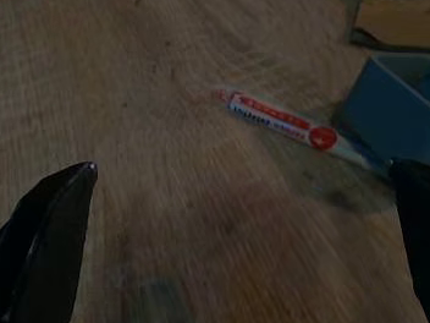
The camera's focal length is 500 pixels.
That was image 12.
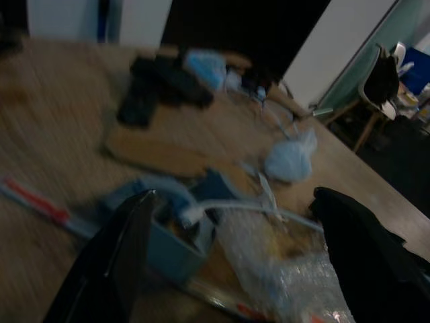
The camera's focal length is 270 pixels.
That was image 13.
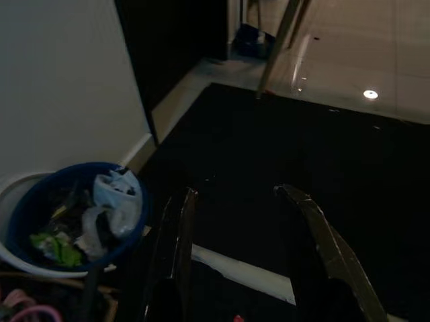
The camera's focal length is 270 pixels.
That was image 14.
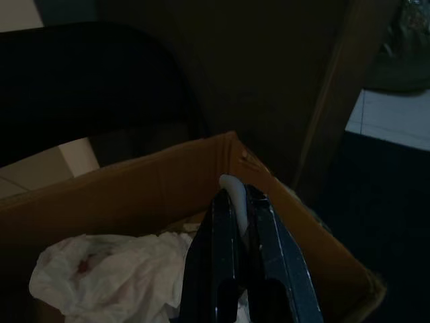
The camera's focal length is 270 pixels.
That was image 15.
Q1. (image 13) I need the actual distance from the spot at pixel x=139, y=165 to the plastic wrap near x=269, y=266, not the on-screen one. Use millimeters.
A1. 142 millimetres

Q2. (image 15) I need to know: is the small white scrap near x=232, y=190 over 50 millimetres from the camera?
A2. Yes

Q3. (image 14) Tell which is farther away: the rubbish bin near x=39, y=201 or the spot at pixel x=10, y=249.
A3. My answer is the rubbish bin near x=39, y=201.

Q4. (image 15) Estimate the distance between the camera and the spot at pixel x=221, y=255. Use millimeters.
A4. 70 millimetres or so.

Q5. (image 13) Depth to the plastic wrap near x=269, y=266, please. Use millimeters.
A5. Roughly 167 millimetres from the viewpoint.

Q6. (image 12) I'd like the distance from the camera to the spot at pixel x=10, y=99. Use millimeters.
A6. About 236 millimetres from the camera.

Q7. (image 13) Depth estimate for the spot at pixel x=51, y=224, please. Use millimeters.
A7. The camera is 180 millimetres from the spot at pixel x=51, y=224.

